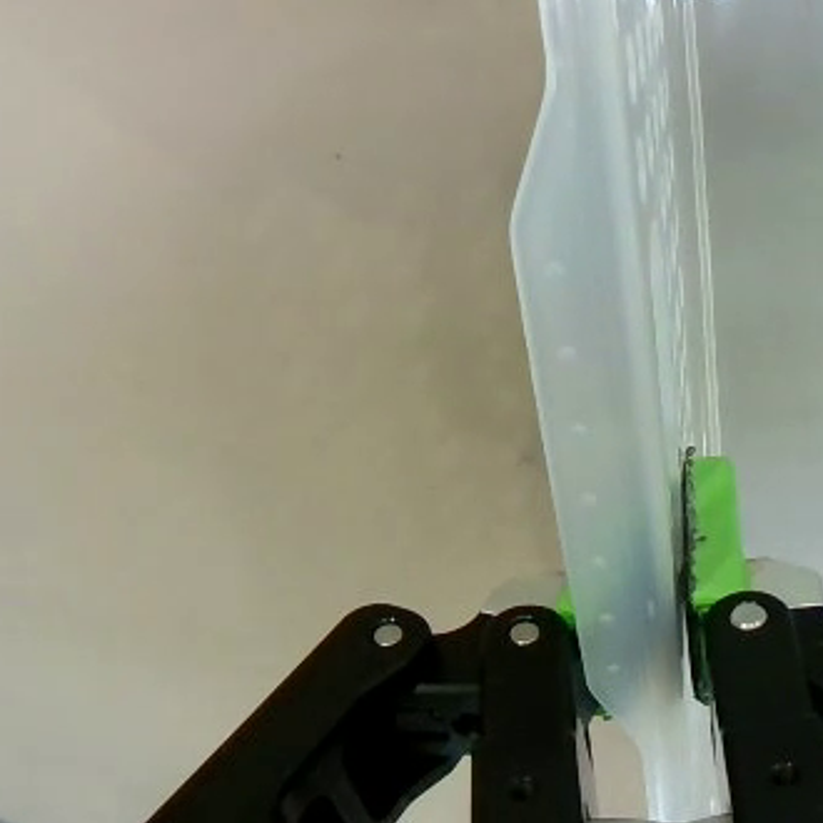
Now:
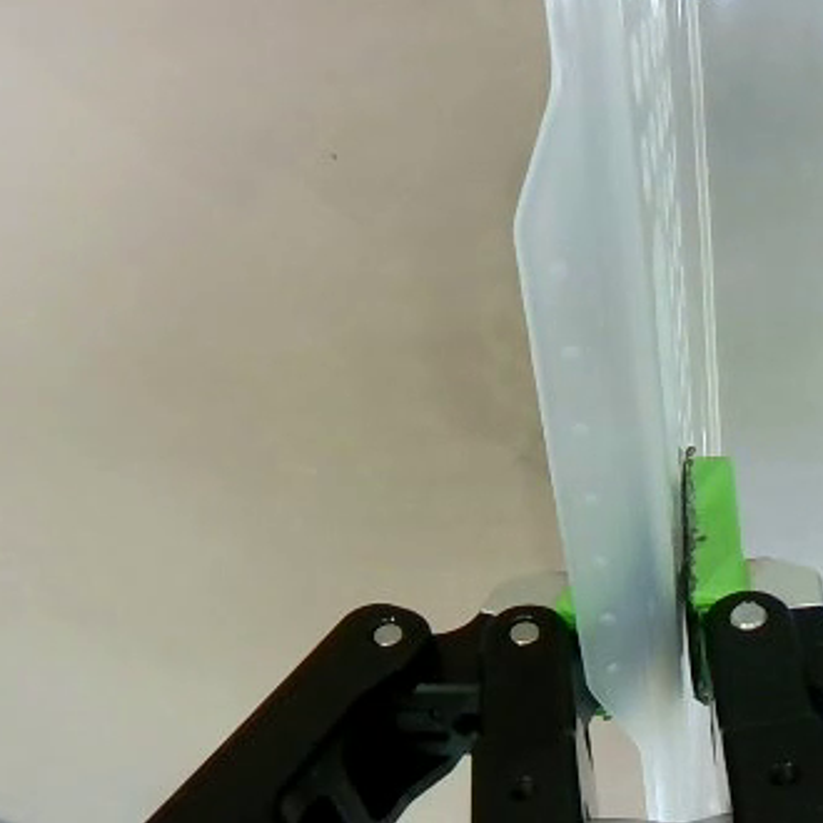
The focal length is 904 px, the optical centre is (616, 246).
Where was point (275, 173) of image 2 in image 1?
[274, 175]
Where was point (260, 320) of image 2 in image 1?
[260, 321]
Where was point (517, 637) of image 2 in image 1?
on the gripper
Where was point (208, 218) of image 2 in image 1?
[208, 220]
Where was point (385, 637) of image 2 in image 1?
on the gripper
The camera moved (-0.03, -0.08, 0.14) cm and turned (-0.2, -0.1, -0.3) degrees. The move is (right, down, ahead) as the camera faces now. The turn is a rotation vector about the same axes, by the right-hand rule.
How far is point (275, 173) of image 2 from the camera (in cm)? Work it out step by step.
Match in image 1: (274, 175)
Lens distortion: too large to triangulate
Depth by eye ≈ 19.1 cm
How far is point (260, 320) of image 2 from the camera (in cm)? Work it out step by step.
Match in image 1: (260, 321)
Lens distortion: too large to triangulate
Depth by eye ≈ 20.2 cm
